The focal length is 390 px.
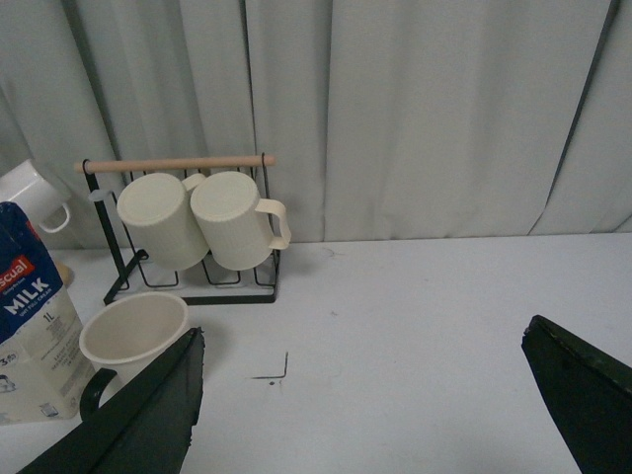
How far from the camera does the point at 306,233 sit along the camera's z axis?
0.640 meters

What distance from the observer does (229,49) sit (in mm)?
457

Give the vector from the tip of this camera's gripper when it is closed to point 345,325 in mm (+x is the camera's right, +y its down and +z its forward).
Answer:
(27, 79, 380)

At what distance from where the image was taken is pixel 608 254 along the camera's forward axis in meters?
0.601

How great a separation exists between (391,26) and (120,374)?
1.508 ft

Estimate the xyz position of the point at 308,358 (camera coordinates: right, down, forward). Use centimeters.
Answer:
(-0.9, 13.0, 43.5)

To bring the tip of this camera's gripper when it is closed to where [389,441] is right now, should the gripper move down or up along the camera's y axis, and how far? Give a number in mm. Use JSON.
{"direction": "down", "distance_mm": 156}

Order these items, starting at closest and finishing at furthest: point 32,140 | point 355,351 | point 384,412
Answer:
1. point 384,412
2. point 355,351
3. point 32,140

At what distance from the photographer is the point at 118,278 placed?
1.826 feet

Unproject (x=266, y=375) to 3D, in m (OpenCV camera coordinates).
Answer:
(-0.053, 0.142, 0.416)

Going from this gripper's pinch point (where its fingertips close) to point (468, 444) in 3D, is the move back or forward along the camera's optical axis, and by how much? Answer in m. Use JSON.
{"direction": "forward", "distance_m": 0.245}

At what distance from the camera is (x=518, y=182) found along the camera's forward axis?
0.579 metres

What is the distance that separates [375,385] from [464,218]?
341mm

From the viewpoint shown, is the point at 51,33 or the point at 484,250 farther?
the point at 484,250

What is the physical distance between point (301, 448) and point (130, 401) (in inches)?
12.34

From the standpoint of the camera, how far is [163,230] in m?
0.428

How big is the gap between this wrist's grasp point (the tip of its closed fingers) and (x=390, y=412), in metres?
0.314

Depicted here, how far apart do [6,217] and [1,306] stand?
6.9 centimetres

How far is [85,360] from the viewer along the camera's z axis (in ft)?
1.289

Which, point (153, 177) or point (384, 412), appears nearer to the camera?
point (384, 412)

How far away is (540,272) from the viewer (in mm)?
567

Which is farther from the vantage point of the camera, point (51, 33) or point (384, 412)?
point (51, 33)

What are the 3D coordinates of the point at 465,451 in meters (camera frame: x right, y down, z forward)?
(0.130, 0.183, 0.340)

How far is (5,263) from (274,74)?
341 mm

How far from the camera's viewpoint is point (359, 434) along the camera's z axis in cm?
35.5

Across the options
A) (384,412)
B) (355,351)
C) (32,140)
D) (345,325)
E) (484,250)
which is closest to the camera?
(384,412)

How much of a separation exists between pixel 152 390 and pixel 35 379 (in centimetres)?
35.8
